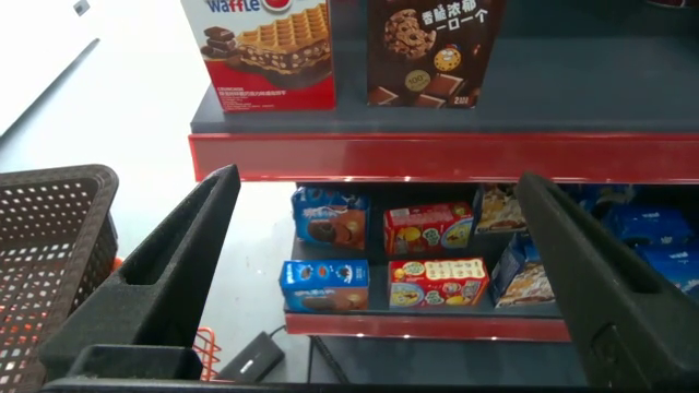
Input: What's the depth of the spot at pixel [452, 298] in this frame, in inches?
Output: 21.2 inches.
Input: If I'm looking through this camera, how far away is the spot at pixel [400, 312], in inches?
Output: 21.5 inches.
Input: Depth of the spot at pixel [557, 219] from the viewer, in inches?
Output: 4.0 inches.
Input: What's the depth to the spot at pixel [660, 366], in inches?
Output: 2.6 inches.
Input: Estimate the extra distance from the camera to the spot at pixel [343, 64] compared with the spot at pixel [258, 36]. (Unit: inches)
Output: 3.2 inches.
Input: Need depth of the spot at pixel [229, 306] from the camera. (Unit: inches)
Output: 44.3 inches.
